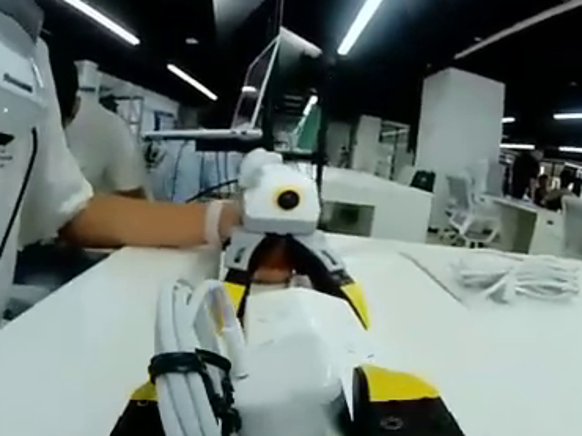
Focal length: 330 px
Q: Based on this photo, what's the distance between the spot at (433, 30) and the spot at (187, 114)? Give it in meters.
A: 4.33
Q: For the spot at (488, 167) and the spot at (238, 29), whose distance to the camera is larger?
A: spot at (488, 167)
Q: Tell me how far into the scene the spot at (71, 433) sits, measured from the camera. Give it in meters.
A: 0.13
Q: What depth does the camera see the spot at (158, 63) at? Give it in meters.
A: 5.12
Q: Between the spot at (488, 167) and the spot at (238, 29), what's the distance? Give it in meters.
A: 3.93
